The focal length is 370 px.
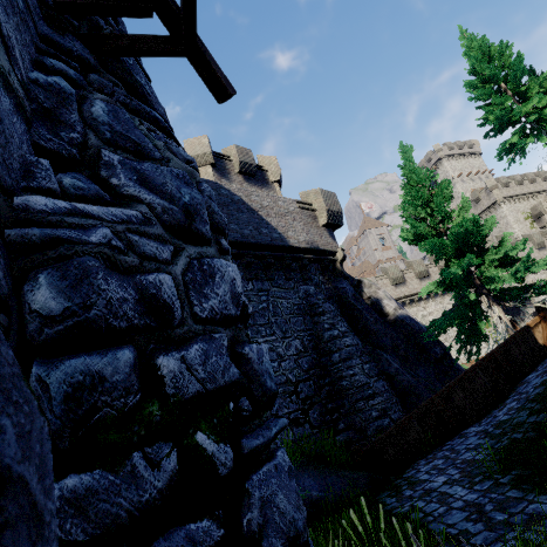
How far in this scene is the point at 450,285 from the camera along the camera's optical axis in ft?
51.8

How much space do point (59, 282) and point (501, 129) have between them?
90.3ft

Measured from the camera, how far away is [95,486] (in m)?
1.38

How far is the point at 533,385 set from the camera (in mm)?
10150

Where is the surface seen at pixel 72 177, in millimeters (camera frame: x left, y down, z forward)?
(987, -486, 1913)

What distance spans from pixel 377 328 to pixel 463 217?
18.7 ft

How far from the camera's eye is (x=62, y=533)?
4.14ft

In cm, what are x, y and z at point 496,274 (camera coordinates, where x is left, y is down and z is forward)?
(-855, 1, 1371)

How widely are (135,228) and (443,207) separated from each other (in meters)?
15.3

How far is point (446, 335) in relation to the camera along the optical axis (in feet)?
116

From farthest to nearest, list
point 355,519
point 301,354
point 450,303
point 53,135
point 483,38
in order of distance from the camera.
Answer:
point 450,303
point 483,38
point 301,354
point 355,519
point 53,135

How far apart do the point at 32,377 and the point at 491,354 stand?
14.0 metres

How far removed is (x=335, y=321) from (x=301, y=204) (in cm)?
575

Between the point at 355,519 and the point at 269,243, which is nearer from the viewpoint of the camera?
the point at 355,519

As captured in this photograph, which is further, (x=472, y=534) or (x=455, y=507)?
(x=455, y=507)

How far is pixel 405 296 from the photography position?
35.5 metres

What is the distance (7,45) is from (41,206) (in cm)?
87

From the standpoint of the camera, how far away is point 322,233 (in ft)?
56.8

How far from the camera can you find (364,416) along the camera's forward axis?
512 inches

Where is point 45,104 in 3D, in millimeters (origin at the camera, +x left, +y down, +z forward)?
(1214, -914, 2046)

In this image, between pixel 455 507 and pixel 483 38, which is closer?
pixel 455 507

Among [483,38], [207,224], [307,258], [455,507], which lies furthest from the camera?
[483,38]

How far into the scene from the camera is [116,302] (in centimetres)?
158
